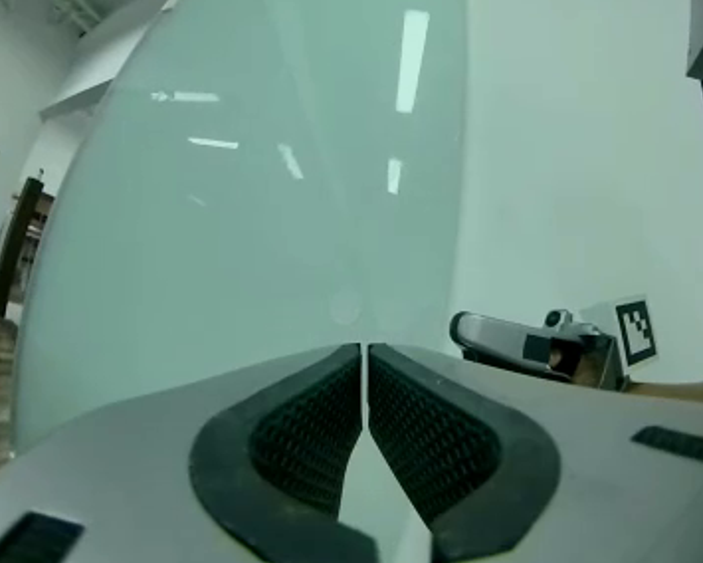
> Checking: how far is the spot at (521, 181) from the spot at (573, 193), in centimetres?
9.7
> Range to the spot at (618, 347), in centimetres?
20.7
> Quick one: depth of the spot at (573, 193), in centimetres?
43.6
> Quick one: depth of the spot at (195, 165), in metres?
0.538
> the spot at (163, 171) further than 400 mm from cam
Yes
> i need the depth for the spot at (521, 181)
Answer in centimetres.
46.3
